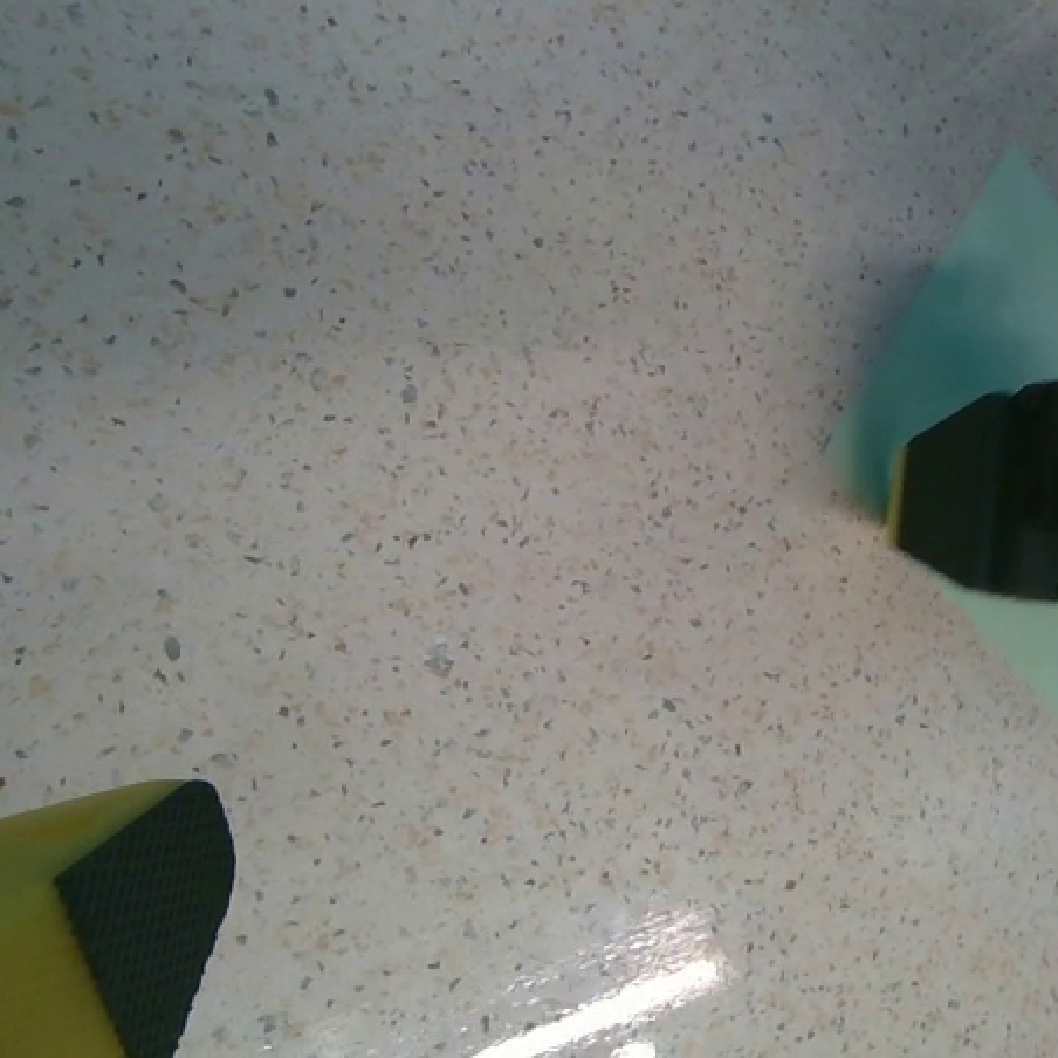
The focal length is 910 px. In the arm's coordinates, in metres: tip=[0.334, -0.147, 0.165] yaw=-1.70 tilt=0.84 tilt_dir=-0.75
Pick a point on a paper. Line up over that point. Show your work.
Paper: pixel (1014, 310)
Going straight down, the gripper lands at: (321, 725)
Offset right in the image: about 0.272 m
Offset up in the image: about 0.163 m
Image right, in the arm's axes = (cos(yaw), sin(yaw)) = (cos(-1.70), sin(-1.70)) = (-0.129, -0.992)
Image up, in the arm's axes = (-sin(yaw), cos(yaw)) = (0.992, -0.129)
Move = offset right * image right + offset up * image up = 0.272 * (-0.129, -0.992) + 0.163 * (0.992, -0.129) = (0.127, -0.291) m
Target = tip + move = (0.334, -0.147) + (0.127, -0.291) = (0.461, -0.438) m
Distance to move = sqrt(0.127^2 + (-0.291)^2) = 0.318 m
Lined up already (within 0.02 m)? 0.318 >= 0.02, so no
